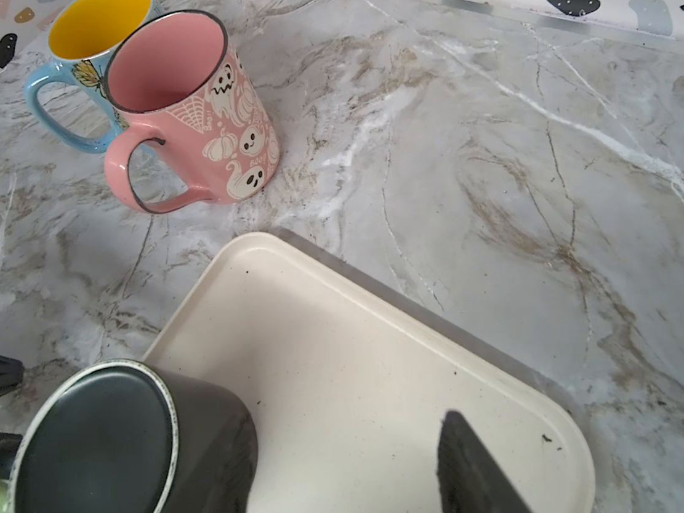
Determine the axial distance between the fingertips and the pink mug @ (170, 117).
18.9 cm
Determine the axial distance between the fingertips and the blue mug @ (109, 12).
31.1 cm
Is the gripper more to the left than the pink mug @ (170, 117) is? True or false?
False
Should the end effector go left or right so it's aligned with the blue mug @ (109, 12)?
Left
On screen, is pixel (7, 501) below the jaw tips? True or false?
True
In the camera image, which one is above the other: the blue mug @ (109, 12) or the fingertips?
The blue mug @ (109, 12)
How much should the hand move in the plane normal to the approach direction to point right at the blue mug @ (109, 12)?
19.0 cm left; 6.1 cm up
